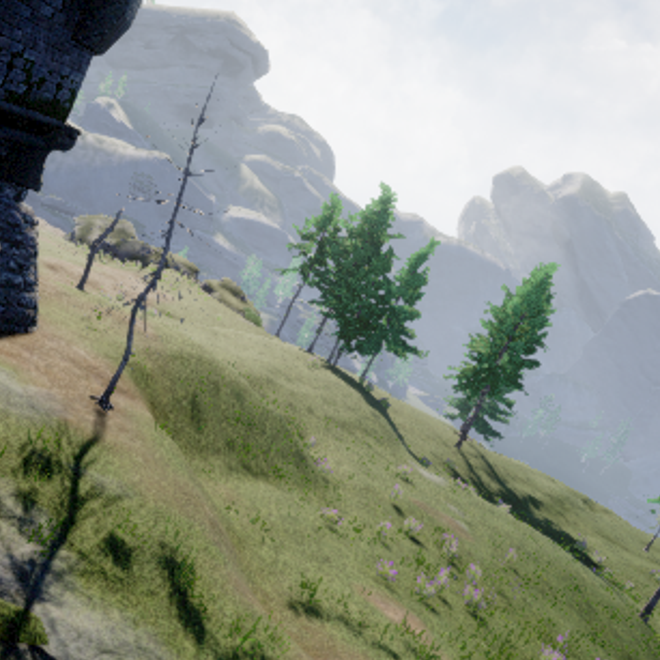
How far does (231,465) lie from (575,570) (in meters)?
18.1

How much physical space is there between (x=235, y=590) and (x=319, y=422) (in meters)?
18.6

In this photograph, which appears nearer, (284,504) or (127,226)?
(284,504)

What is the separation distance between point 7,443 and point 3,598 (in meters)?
3.66

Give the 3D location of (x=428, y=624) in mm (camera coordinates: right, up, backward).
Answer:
(2226, -7239, -19037)

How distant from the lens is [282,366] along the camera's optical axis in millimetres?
37179

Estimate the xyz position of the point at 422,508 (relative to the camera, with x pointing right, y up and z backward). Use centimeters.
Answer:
(324, -671, -2878)

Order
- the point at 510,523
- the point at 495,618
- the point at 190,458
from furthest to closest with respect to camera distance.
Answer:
the point at 510,523
the point at 495,618
the point at 190,458

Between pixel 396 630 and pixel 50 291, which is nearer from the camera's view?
pixel 396 630

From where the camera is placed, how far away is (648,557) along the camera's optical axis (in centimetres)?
4763

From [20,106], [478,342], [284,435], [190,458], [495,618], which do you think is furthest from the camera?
[478,342]

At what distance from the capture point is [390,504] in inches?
1073

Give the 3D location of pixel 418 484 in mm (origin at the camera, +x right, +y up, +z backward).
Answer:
(3427, -6440, -31789)

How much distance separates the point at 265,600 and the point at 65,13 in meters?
12.4

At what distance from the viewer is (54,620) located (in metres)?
10.3

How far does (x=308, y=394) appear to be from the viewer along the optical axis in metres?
34.9

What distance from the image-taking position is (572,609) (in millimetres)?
29024

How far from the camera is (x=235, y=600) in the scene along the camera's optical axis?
13.5 m

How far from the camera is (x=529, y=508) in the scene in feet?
150

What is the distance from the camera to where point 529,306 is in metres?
46.9

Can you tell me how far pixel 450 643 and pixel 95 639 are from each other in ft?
35.3

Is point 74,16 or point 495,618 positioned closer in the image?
point 74,16

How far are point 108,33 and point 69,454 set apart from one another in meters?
8.75
